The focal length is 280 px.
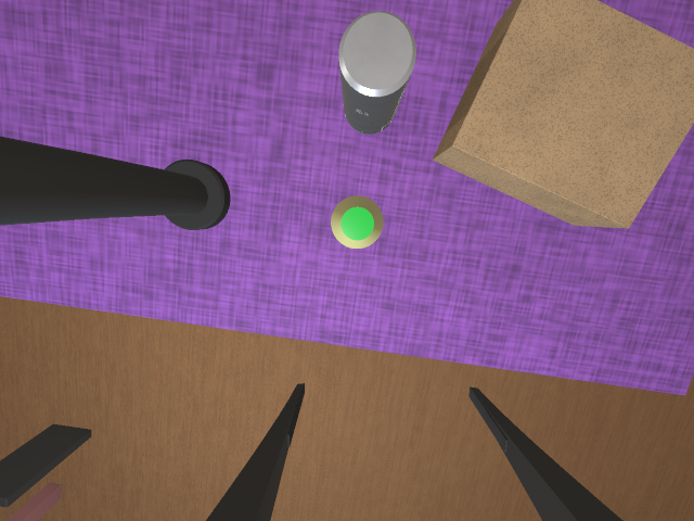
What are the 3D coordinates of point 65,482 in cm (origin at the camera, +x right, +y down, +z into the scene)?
(-146.0, 115.0, 143.1)

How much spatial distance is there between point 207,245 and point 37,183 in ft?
0.77

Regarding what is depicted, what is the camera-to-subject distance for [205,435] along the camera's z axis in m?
1.36

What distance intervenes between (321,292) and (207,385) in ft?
4.09

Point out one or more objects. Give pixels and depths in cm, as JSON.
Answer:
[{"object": "can", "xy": [375, 68], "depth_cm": 23.3}, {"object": "bottle", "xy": [357, 221], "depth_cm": 24.8}, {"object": "box", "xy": [573, 111], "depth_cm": 27.6}]

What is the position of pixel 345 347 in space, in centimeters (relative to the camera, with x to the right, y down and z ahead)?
(-0.7, 40.0, 126.5)

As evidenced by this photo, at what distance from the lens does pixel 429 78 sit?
34.4 cm

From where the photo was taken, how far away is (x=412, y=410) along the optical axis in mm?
1308

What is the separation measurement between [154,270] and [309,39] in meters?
0.37

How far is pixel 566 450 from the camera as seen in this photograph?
132.0 cm

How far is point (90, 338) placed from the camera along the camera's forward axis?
129.2 cm

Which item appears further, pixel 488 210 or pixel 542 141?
pixel 488 210

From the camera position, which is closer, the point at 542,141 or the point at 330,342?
the point at 542,141

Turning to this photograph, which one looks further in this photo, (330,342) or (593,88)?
(330,342)

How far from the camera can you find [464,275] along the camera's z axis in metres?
0.38

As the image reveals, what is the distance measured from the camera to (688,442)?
1.29 meters

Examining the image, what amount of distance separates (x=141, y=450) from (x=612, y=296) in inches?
76.66

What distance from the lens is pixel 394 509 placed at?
1.40 meters
